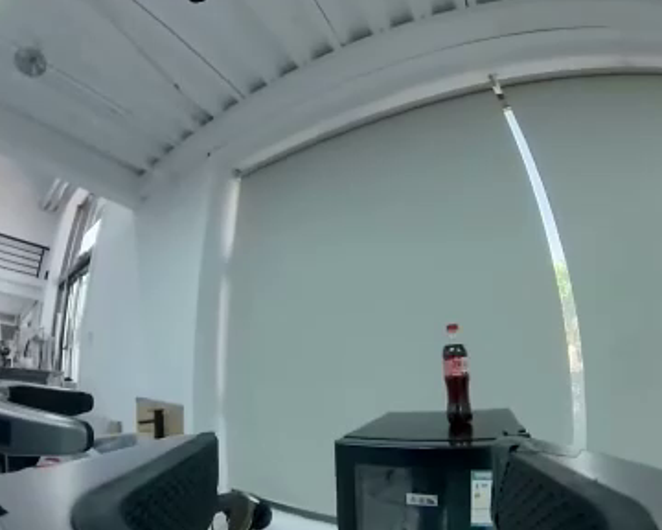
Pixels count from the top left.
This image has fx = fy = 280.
> How far does the spot at (416,376) sit from the spot at (186,199)?
[A] 2.7 metres
[B] 4.0 metres
[C] 6.0 metres
[D] 1.8 metres
[D]
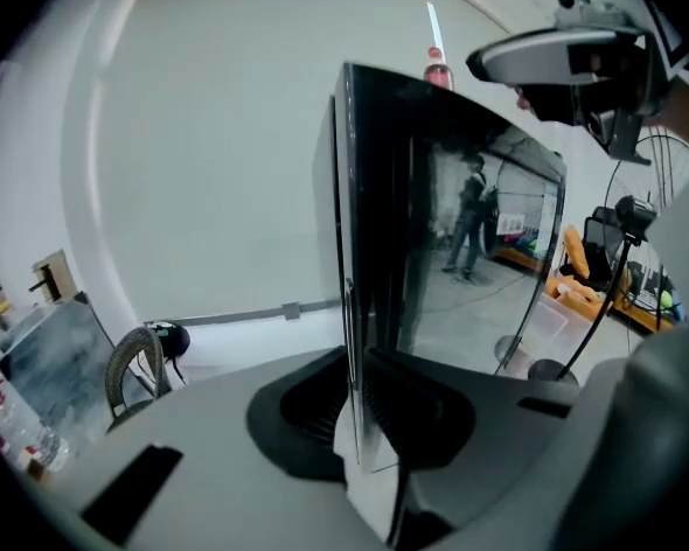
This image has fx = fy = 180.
> How far does the spot at (251,220) sit from the spot at (314,291)?
[A] 0.9 metres
[B] 0.4 metres
[B]
